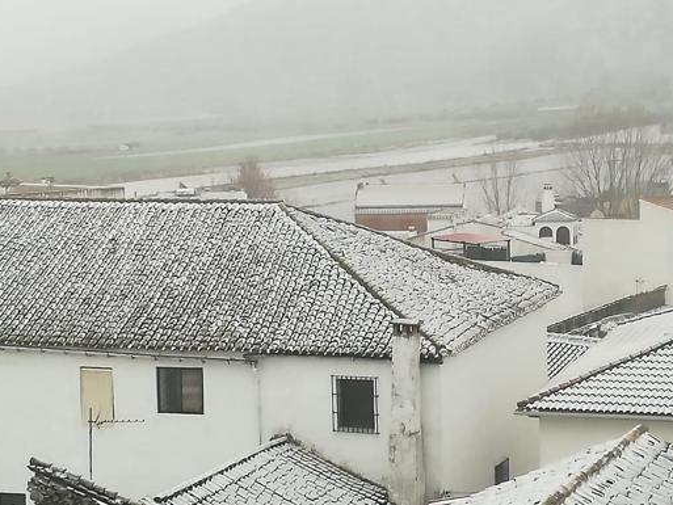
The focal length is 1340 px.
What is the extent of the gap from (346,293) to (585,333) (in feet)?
36.8

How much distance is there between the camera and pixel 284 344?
1670 centimetres

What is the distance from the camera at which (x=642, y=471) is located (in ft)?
33.0

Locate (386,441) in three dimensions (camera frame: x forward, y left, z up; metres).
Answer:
(16.48, -0.61, -2.32)

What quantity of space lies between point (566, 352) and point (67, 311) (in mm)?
9535

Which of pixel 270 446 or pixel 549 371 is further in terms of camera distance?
pixel 549 371

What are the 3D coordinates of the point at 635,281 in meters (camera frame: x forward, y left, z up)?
(33.32, -7.44, -0.72)

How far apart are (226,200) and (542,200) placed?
40.0 meters

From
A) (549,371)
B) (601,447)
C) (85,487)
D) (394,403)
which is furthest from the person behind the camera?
(549,371)

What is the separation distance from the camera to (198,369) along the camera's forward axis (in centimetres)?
1736

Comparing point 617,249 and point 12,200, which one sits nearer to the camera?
point 12,200

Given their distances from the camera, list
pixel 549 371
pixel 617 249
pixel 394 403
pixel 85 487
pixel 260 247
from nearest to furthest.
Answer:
pixel 85 487, pixel 394 403, pixel 260 247, pixel 549 371, pixel 617 249

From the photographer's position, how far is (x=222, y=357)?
17.1 m

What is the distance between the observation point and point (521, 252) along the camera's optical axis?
39.3 meters

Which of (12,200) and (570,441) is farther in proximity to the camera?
(12,200)

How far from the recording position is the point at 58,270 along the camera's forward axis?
63.0ft

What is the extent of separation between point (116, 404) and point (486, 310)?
5123 mm

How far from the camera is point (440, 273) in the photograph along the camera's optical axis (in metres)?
19.4

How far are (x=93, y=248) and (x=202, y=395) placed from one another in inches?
135

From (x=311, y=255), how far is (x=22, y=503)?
16.9 feet

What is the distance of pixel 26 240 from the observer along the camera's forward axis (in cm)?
2018

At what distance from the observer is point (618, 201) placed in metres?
67.3

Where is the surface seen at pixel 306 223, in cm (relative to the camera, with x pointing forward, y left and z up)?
(1931, 43, 41)
